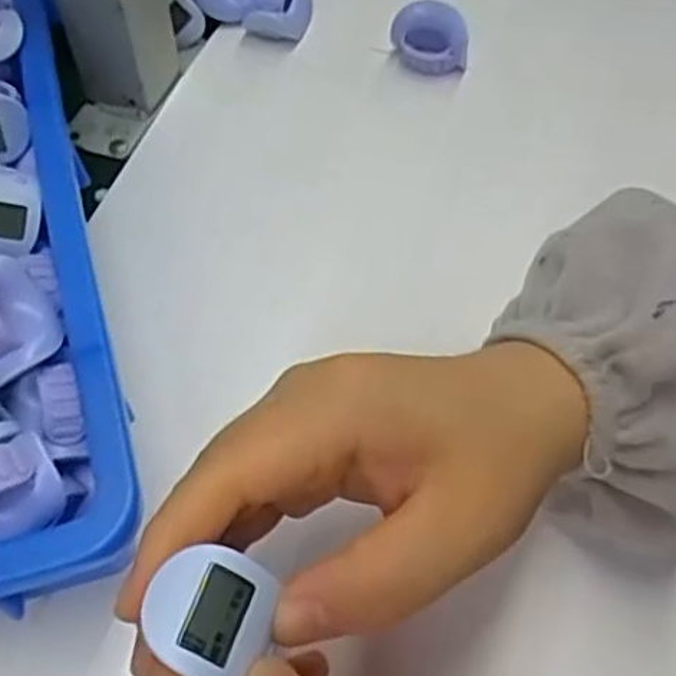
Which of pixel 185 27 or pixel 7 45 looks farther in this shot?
pixel 185 27

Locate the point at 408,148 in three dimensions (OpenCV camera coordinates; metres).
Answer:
(0.055, -0.149, 0.671)

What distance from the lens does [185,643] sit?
7.70 inches

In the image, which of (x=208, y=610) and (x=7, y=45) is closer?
(x=208, y=610)

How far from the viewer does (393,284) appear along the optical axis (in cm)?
75.2

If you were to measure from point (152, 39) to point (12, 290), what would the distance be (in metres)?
0.188

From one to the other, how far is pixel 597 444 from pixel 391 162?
1.508 feet

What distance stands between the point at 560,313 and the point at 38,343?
16.7 cm

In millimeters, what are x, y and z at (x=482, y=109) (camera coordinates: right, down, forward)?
(106, -168, 632)

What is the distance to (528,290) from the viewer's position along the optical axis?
0.291 m

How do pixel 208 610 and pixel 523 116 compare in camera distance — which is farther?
pixel 523 116

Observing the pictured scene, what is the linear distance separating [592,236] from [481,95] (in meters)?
0.368

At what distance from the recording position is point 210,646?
0.652ft

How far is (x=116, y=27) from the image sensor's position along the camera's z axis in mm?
387

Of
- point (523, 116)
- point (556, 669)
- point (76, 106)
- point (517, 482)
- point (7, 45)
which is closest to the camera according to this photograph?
point (517, 482)

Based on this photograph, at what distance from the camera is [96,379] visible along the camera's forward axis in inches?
10.33

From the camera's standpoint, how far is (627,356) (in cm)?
24.9

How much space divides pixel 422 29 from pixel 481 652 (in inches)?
11.74

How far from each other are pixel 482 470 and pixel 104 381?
0.118 m

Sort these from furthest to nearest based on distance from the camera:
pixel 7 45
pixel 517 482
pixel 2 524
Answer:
1. pixel 7 45
2. pixel 2 524
3. pixel 517 482

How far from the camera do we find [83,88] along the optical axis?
42.8 centimetres

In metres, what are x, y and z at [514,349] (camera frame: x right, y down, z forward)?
(0.053, 0.003, 0.264)

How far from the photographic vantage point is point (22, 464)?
0.822 feet
